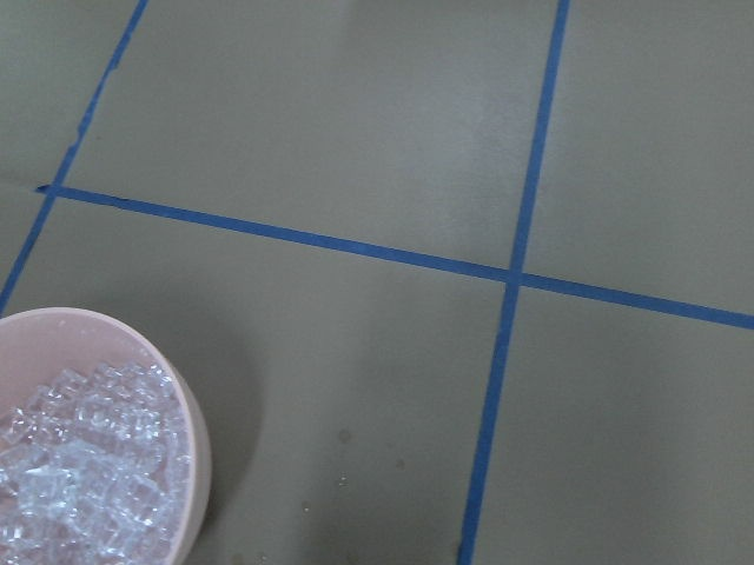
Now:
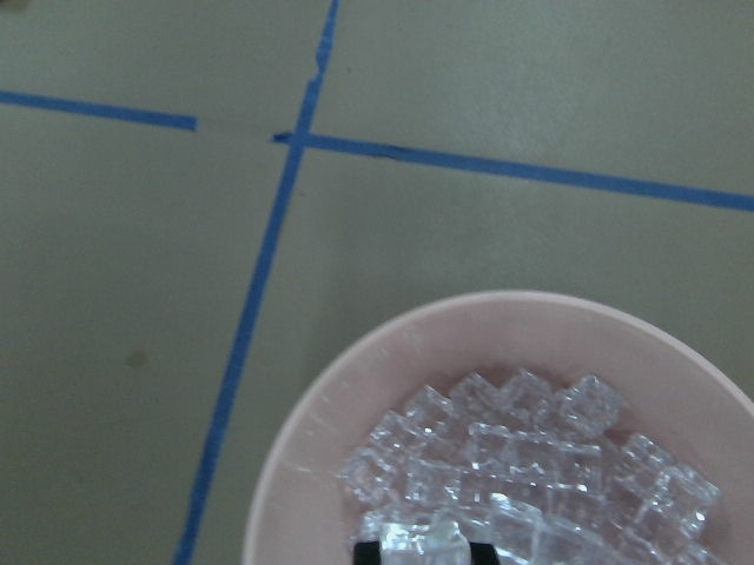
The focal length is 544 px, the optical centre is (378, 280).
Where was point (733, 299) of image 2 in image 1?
[321, 315]
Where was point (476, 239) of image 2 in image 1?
[157, 267]
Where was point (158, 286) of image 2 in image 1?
out of view
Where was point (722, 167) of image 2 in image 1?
[339, 218]
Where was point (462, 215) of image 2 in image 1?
[151, 250]
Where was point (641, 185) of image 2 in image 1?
[279, 230]
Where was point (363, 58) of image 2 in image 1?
[110, 130]
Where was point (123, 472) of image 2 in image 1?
out of view
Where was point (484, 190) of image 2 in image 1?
[171, 231]
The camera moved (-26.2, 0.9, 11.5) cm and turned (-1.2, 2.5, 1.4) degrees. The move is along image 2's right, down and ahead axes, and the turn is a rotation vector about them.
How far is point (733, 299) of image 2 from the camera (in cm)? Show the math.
Match in image 1: (321, 315)
Lens distortion: small
Without the rotation = (321, 315) rotated by (1.2, -2.5, -1.4) degrees = (298, 305)
Parallax in x = 298 - 733 = -435 px
Pixels from centre = 298 - 378 = -80 px
Depth = (focal length * move right - pixels from centre * move ahead) / parallax = (544 * (-26.2) - (-80) * 11.5) / (-435) = (-14252.8 - (-920)) / (-435) = -13332.8 / (-435) = 30.7 cm
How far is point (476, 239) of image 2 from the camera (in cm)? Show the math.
Match in image 1: (157, 267)
Lens distortion: small
Without the rotation = (157, 267) rotated by (1.2, -2.5, -1.4) degrees = (128, 261)
Parallax in x = 128 - 476 = -348 px
Pixels from centre = 128 - 378 = -250 px
Depth = (focal length * move right - pixels from centre * move ahead) / parallax = (544 * (-26.2) - (-250) * 11.5) / (-348) = (-14252.8 - (-2875)) / (-348) = -11377.8 / (-348) = 32.7 cm
